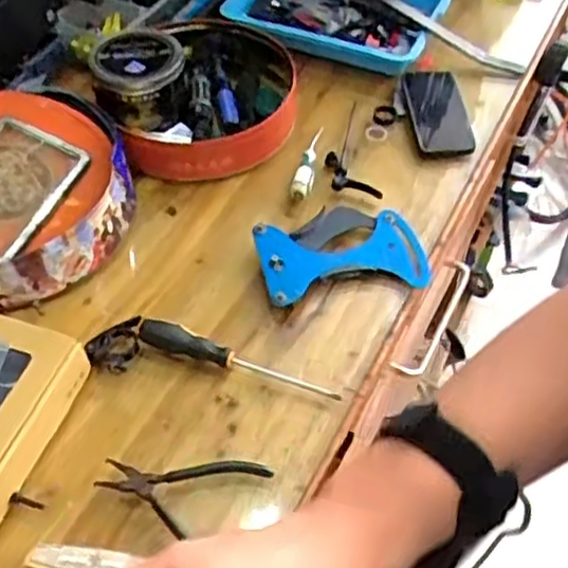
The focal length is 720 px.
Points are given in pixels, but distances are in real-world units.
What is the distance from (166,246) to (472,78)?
0.567 meters

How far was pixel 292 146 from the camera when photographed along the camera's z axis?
1007 millimetres

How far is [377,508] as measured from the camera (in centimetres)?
32.5

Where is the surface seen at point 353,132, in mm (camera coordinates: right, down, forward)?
(105, -227, 1077)

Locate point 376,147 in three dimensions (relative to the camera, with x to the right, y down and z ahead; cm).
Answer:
(12.3, -18.3, 96.3)

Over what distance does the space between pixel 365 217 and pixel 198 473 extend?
0.391 meters

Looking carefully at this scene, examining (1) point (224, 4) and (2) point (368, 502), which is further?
(1) point (224, 4)

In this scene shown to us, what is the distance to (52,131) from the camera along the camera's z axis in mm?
883

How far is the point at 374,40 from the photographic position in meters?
1.122

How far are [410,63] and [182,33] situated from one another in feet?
1.167

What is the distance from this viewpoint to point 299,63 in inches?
41.71

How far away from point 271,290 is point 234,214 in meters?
0.172

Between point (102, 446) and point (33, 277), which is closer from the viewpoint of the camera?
point (102, 446)

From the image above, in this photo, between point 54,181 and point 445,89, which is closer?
point 54,181

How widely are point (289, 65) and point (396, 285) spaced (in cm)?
39.5

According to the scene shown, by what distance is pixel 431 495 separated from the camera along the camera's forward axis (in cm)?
32.8

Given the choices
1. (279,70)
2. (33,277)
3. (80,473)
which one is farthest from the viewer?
(279,70)

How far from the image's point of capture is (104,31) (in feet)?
3.620

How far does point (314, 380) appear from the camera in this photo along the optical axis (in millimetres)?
768

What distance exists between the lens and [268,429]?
73.8cm

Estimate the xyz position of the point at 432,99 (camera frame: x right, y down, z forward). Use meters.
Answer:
(0.231, -0.287, 1.118)

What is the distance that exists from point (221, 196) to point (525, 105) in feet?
2.198

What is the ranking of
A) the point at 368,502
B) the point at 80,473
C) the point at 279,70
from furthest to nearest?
the point at 279,70 → the point at 80,473 → the point at 368,502
